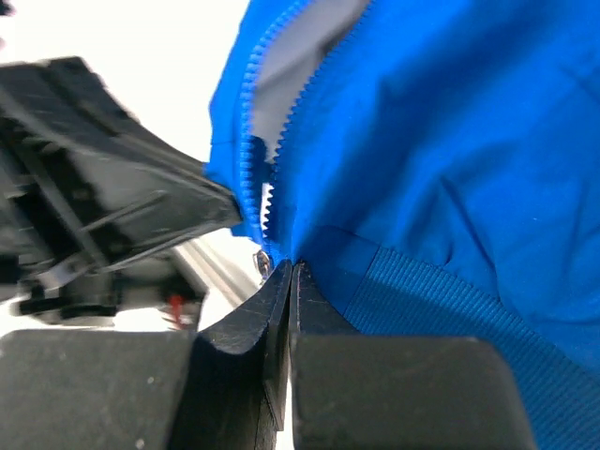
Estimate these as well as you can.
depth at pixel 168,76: 52.8 centimetres
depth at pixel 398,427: 2.9 centimetres
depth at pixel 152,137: 17.9 centimetres
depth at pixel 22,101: 15.7 centimetres
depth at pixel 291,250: 14.9 centimetres
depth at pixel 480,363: 3.2 centimetres
